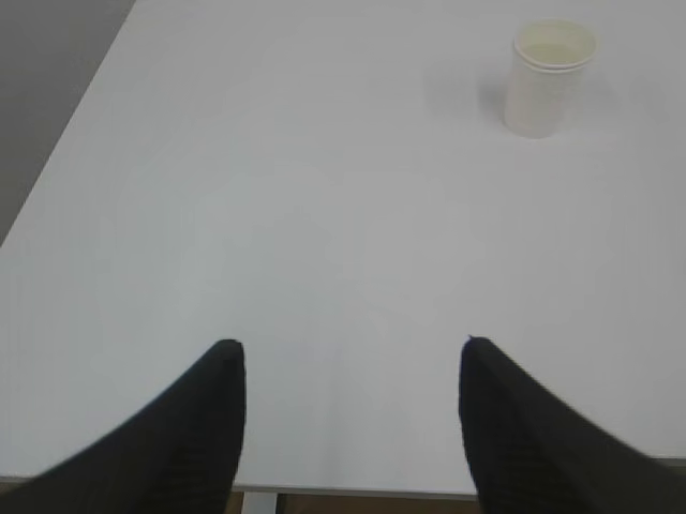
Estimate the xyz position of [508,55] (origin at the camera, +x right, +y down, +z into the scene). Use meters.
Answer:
(0.181, -0.202, 0.582)

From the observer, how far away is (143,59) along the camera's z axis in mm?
598

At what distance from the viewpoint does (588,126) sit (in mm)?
505

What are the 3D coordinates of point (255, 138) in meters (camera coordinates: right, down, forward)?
(-0.084, -0.098, 0.509)

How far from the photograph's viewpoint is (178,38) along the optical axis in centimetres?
62.4

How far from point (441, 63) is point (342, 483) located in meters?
0.44

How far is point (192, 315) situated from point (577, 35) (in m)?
0.40

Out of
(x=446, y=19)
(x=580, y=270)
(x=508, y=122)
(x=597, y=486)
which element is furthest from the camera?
(x=446, y=19)

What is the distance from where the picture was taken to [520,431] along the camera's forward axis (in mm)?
84

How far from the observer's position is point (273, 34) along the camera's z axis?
24.45 inches

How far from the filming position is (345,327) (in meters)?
0.38

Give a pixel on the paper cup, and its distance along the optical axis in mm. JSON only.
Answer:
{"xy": [549, 78], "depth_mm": 438}

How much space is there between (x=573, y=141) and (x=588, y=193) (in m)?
0.07

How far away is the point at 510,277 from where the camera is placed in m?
0.40

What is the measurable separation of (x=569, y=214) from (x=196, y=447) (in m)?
0.41

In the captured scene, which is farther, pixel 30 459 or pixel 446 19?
pixel 446 19

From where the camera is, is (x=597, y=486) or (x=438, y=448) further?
(x=438, y=448)

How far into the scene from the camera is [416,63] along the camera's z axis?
0.58 m
